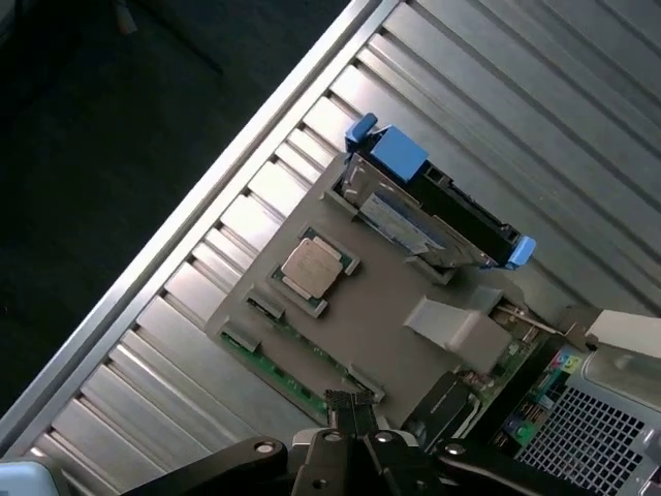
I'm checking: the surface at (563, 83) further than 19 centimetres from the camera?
Yes
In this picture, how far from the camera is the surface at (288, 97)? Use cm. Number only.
38.0
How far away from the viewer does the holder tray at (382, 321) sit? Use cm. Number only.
36.7
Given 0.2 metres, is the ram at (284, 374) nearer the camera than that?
No
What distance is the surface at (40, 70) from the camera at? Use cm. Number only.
124.1
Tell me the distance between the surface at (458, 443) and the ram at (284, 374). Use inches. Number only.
10.5
